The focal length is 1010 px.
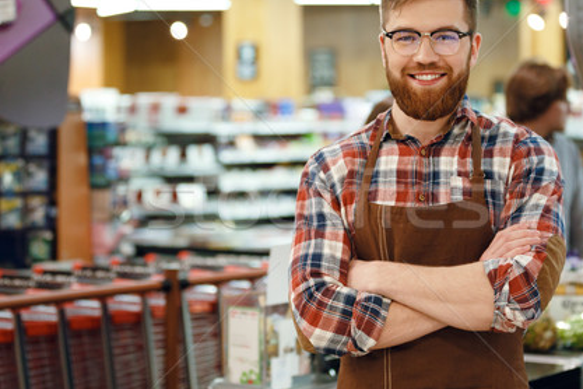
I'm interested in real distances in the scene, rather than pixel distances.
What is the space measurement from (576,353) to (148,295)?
227 cm

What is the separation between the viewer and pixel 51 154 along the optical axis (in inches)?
341

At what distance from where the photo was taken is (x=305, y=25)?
19137 mm

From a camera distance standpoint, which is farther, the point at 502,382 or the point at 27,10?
the point at 27,10

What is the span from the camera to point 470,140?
192 cm

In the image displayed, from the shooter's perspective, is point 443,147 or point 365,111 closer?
point 443,147

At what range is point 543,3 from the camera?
14038mm

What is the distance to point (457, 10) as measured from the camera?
184 cm

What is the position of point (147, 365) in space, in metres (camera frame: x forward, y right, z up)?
(4.94, -0.70, -0.83)

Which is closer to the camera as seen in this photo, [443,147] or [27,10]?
[443,147]

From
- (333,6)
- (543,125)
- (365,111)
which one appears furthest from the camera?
(333,6)

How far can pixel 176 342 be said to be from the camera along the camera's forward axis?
4794mm

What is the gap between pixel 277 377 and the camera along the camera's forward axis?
3.17m

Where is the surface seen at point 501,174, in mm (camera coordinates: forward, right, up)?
(1868, 391, 38)

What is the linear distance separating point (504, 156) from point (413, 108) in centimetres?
20

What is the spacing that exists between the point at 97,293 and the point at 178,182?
6.84m

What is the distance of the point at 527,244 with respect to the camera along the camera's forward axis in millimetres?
1787

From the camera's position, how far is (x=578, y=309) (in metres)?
3.64

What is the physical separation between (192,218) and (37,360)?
6280mm

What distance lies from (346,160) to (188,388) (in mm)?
3296

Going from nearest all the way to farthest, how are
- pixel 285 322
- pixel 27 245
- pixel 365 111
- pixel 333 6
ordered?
1. pixel 285 322
2. pixel 27 245
3. pixel 365 111
4. pixel 333 6

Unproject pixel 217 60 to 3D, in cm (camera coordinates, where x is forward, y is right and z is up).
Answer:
(1907, -139, 251)

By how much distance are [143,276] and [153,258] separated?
2.92 feet
